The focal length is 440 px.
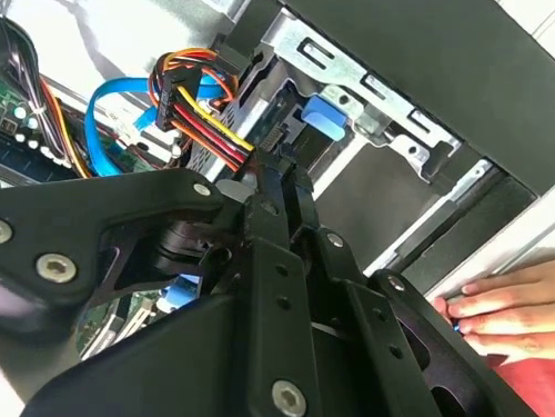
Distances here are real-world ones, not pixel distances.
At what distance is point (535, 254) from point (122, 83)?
0.42 m

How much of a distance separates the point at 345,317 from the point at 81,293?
0.188 ft

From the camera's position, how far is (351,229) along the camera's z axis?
0.25 m

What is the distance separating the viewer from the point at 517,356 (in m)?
0.41

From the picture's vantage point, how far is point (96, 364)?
64mm

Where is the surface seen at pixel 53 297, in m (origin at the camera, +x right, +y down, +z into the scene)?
(-0.035, 0.014, 0.067)

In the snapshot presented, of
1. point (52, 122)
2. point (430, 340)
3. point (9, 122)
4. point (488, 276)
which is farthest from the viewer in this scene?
point (488, 276)

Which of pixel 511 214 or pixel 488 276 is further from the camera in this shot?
pixel 488 276

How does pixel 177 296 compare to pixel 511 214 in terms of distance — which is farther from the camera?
pixel 177 296

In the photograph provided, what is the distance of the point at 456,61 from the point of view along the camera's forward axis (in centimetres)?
14.2

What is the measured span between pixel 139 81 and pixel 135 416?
16.0 centimetres

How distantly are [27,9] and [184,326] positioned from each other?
0.933ft

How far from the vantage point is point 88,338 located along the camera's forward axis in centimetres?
32.8

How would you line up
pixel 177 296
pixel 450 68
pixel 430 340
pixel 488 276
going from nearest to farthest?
1. pixel 430 340
2. pixel 450 68
3. pixel 177 296
4. pixel 488 276

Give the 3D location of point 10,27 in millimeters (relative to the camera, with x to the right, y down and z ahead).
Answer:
(-136, -92, 211)

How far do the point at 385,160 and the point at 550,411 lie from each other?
465 millimetres

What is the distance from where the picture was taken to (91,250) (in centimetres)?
7.8

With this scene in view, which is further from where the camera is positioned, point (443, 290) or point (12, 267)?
point (443, 290)

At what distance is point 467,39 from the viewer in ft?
0.45

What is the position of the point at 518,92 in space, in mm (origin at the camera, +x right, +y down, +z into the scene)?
(80, -38, 150)

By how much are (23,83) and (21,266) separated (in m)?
0.20

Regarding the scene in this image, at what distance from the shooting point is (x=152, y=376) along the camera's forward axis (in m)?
0.07

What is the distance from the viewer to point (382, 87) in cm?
14.8
